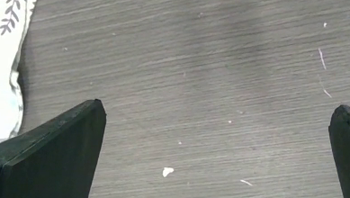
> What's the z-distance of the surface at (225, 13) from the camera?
0.291 meters.
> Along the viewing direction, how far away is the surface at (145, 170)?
0.335 meters.
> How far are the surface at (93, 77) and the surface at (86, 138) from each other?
0.198 meters.
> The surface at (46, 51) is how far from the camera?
0.339 meters.
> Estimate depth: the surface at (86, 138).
0.140 meters.
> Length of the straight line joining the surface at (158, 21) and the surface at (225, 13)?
0.053 meters.
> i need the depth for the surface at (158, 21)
0.307 meters.
